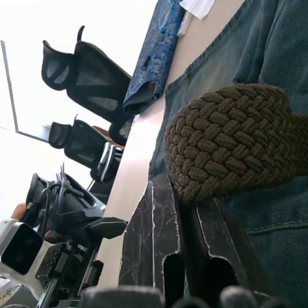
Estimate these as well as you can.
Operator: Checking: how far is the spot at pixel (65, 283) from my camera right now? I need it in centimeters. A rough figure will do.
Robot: approximately 25 centimeters
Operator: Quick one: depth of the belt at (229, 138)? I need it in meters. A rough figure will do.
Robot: approximately 0.07 meters
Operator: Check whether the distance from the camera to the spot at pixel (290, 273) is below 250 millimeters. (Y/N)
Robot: Y
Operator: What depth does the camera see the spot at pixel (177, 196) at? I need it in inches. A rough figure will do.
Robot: approximately 3 inches
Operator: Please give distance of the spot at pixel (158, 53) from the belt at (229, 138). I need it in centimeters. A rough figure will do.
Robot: approximately 59 centimeters
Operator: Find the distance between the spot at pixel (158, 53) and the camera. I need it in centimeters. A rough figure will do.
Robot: approximately 61 centimeters
